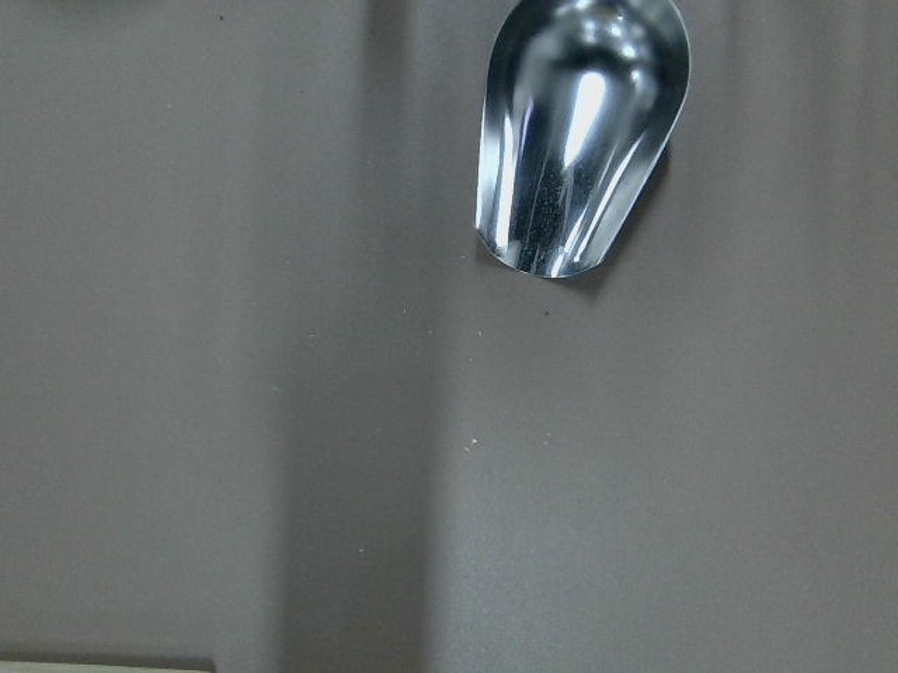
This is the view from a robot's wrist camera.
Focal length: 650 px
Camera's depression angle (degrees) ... 84
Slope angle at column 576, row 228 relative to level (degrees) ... 19
